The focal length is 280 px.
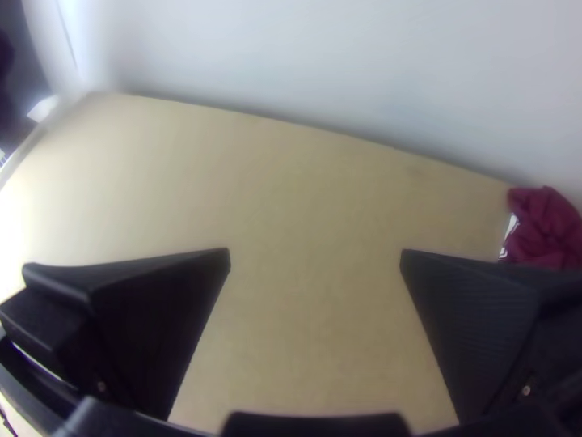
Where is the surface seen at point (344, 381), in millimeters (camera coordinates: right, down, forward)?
(50, 171, 248)

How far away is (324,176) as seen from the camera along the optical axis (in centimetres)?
39.7

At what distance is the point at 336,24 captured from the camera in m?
0.383

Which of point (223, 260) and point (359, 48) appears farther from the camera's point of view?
point (359, 48)

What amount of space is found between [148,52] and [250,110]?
1.133 ft

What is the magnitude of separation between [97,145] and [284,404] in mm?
564

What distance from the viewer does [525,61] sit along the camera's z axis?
0.913 ft

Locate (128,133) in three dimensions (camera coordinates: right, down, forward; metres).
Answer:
(-0.334, -0.159, 0.476)

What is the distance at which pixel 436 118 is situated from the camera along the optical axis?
452 millimetres

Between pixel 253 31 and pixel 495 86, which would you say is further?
pixel 253 31

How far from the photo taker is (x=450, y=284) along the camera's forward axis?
7.2 cm

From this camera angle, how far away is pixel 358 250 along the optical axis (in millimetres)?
330

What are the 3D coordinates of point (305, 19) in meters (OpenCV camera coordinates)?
(0.017, -0.344, 0.394)

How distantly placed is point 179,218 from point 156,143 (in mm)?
183

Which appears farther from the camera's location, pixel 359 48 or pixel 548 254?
pixel 359 48

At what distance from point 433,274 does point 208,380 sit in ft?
0.878

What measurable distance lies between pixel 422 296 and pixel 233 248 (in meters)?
0.275

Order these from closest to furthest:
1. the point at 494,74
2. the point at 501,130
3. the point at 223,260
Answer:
1. the point at 223,260
2. the point at 494,74
3. the point at 501,130

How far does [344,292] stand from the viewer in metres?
0.303

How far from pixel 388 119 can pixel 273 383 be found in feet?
1.611

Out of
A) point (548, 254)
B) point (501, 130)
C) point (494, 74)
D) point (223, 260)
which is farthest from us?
point (501, 130)

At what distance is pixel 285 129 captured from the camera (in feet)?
1.493

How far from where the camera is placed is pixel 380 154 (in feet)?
1.366
